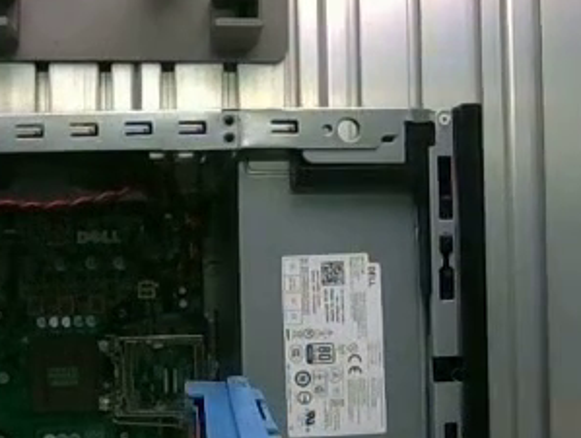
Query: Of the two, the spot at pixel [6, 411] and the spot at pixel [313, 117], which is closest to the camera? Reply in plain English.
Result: Comparing how far the spot at pixel [6, 411] and the spot at pixel [313, 117] are from the camera, the nearer is the spot at pixel [313, 117].
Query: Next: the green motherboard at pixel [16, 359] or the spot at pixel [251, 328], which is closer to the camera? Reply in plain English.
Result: In the depth comparison of the green motherboard at pixel [16, 359] and the spot at pixel [251, 328], the closer one is the spot at pixel [251, 328].
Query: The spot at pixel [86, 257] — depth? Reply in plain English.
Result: Looking through the camera, the spot at pixel [86, 257] is about 18 inches away.
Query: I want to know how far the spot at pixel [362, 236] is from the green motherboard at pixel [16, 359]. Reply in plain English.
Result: distance from the spot at pixel [362, 236] to the green motherboard at pixel [16, 359] is roughly 9 inches
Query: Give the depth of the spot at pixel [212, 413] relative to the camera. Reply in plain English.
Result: The camera sees the spot at pixel [212, 413] at a depth of 8 inches.
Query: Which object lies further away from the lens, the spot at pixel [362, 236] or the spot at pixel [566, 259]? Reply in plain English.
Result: Comparing how far the spot at pixel [362, 236] and the spot at pixel [566, 259] are from the camera, the farther is the spot at pixel [566, 259].
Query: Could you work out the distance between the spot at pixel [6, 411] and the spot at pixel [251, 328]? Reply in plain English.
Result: Measured point to point, the spot at pixel [6, 411] and the spot at pixel [251, 328] are 8 inches apart.
